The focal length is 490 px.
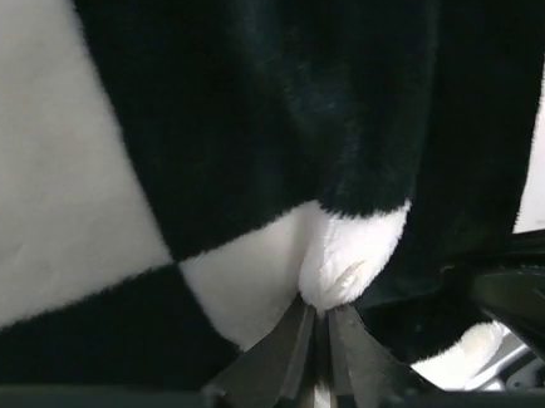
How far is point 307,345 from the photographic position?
0.314 feet

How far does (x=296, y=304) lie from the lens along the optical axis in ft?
0.412

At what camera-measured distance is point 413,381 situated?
0.077 m

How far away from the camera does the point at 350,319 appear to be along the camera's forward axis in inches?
4.41

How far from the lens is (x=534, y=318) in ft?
0.480

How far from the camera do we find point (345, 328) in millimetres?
105

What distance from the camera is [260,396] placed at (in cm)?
7.1

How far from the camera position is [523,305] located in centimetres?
15.0

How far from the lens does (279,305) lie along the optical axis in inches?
6.55

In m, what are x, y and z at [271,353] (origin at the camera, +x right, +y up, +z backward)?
(-0.001, -0.029, -0.092)
